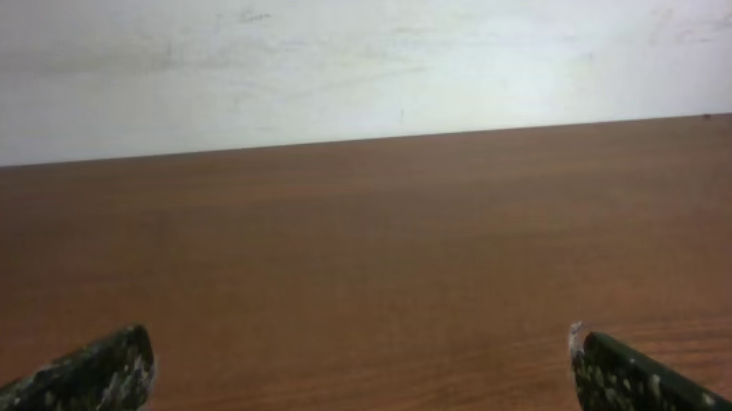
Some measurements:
Question: What's the z-distance of the surface at (224,277) from the camera? Give it in millimeters.
Answer: 383 millimeters or so.

Question: How far back from the lens is the surface at (241,106)? Give it in millimeters.
Answer: The camera is 588 millimeters from the surface at (241,106).

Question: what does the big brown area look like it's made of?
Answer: it looks like wood, or something with a wood finish.

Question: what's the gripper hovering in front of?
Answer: a plain brown surface

Question: Estimate how far the pale wall at pixel (373,30) lies from the surface at (573,139) in the physical scene. Give it in millimeters.
Answer: 311 millimeters

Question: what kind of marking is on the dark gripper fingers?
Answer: pale speckles and scuffs

